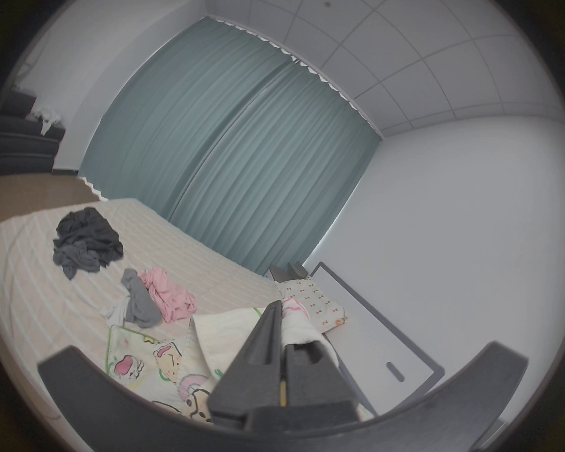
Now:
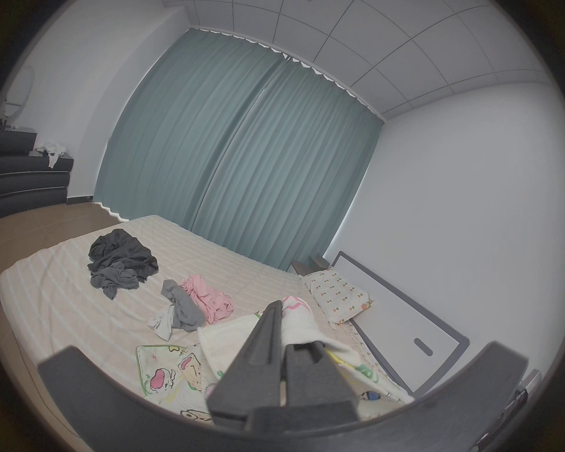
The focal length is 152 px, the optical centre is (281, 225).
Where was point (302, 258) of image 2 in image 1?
[281, 264]
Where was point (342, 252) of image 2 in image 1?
[322, 263]
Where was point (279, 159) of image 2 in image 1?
[271, 160]
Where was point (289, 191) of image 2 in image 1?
[276, 194]
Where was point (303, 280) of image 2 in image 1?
[278, 287]
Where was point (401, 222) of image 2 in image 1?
[386, 239]
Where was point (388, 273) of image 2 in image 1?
[367, 290]
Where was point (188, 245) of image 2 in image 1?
[161, 235]
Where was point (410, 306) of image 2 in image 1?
[386, 327]
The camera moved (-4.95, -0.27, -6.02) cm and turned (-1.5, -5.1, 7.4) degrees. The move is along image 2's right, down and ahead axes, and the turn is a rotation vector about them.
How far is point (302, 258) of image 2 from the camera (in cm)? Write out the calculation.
In image 1: (281, 264)
Lens distortion: small
Corrected for the turn = (281, 264) rotated by (1.5, 5.1, -7.4) degrees = (299, 259)
Parallax in x = 299 - 302 = -3 px, too small to triangulate
Depth by eye ≈ 199.6 cm
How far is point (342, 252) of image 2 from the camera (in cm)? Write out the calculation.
In image 1: (322, 263)
Lens distortion: small
Corrected for the turn = (322, 263) rotated by (1.5, 5.1, -7.4) degrees = (341, 253)
Parallax in x = 341 - 342 = -1 px, too small to triangulate
Depth by eye ≈ 167.4 cm
